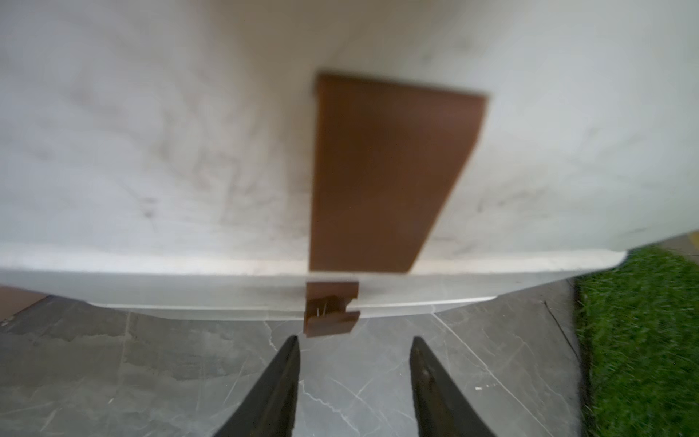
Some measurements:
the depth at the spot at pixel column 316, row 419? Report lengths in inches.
7.3 inches
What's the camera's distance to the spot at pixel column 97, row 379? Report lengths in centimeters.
17.3 centimeters
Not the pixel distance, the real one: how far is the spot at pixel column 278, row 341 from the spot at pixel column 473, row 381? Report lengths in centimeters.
17.4 centimeters
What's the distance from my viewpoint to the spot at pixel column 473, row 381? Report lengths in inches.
8.5 inches
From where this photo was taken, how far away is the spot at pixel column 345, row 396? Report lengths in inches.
7.7 inches
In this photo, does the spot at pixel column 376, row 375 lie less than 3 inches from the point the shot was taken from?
Nope
